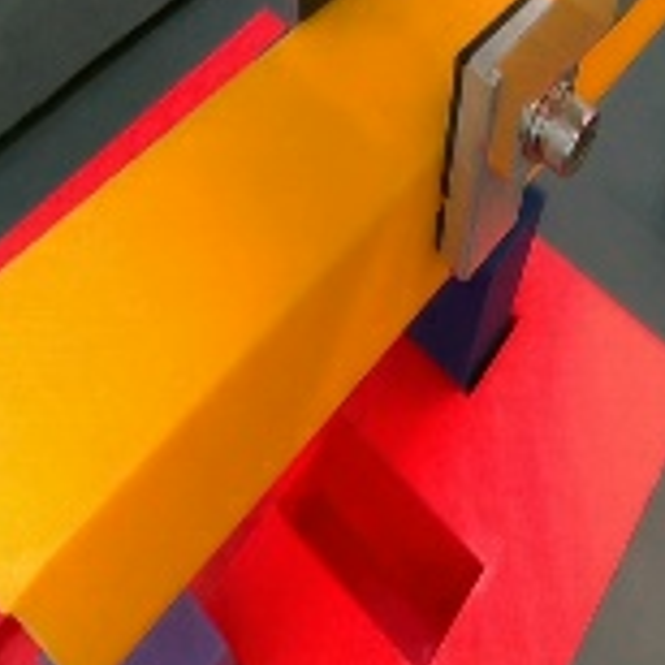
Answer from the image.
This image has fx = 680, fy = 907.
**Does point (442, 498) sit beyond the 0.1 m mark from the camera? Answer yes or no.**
Yes

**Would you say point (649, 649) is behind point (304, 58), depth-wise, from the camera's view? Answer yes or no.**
Yes

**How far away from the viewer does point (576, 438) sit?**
Approx. 0.236 m

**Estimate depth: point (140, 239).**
Approx. 0.109 m

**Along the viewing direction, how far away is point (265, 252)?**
Approx. 0.108 m

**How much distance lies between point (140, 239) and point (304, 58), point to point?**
Approx. 0.042 m

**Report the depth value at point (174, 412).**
Approx. 0.096 m

